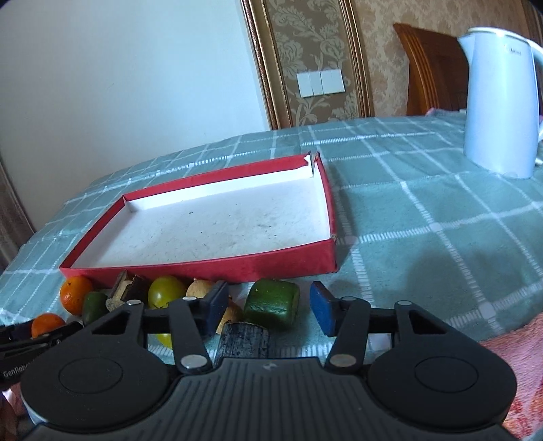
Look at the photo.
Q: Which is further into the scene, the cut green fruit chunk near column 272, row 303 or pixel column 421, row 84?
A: pixel column 421, row 84
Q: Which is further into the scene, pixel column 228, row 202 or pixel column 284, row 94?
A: pixel column 284, row 94
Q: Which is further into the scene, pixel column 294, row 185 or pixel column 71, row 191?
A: pixel column 71, row 191
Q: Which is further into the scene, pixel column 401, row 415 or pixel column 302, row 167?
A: pixel column 302, row 167
